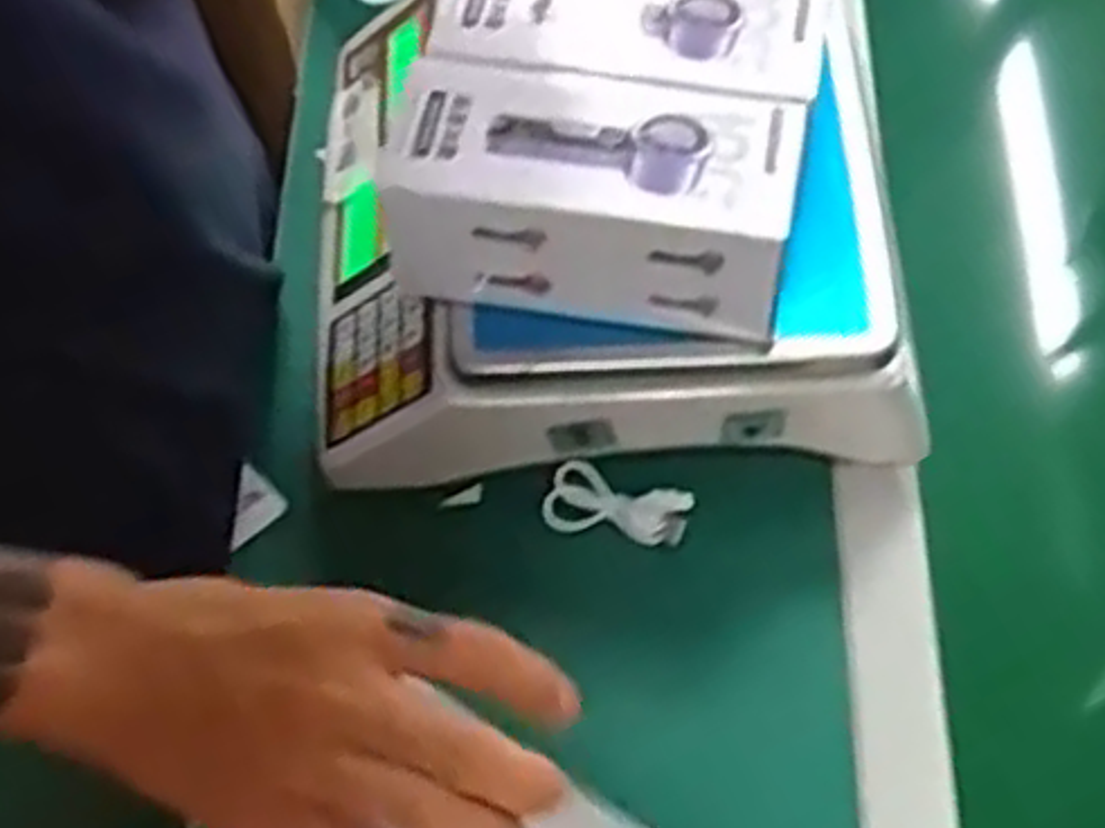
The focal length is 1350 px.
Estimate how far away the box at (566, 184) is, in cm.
56.4
